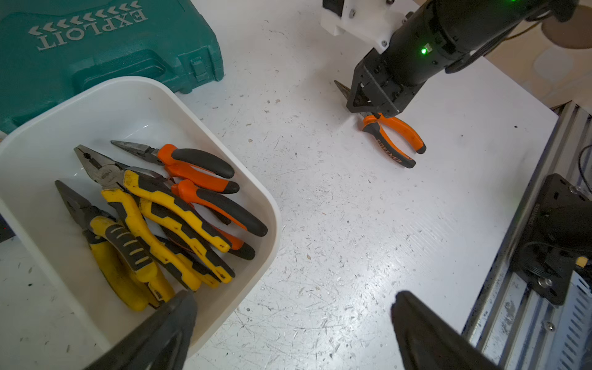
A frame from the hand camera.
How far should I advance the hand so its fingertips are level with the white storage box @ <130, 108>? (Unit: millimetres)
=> 186
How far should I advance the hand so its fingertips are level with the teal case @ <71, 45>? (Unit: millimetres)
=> 211
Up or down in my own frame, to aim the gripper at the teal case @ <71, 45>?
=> up
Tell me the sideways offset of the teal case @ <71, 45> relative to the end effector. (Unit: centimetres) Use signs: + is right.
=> -25.3
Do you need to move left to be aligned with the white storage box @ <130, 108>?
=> Yes
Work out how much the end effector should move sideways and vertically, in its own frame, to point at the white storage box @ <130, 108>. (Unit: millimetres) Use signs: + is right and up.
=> -190, 53
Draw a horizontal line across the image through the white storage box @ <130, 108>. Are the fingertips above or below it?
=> Below
